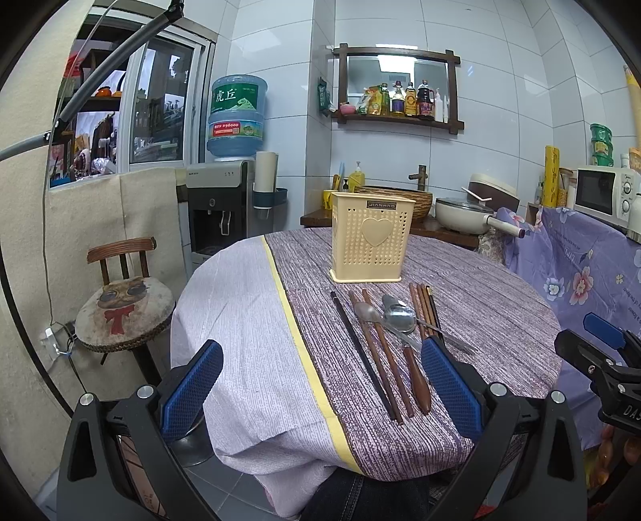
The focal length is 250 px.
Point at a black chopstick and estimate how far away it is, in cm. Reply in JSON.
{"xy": [337, 303], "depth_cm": 35.9}
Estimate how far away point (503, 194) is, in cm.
92.9
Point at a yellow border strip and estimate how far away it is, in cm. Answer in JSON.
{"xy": [341, 445], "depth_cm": 15.5}
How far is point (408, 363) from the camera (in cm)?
24.4
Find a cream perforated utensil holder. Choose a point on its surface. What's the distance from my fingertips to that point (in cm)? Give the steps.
Where the fingertips would meet: at (320, 332), depth ≈ 13.1 cm
Cream perforated utensil holder: at (370, 225), depth ≈ 40.2 cm
Ahead = object depth - fingertip depth = 40.2 - 13.1 = 27.1 cm
Right of the fingertips ≈ 8.3 cm
Down from the fingertips ≈ -10.8 cm
Distance = sqrt(ahead^2 + right^2 + down^2) = sqrt(27.1^2 + 8.3^2 + (-10.8)^2) = 30.3 cm
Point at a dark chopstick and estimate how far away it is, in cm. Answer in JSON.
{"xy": [372, 350], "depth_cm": 26.8}
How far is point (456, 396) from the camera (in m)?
0.071
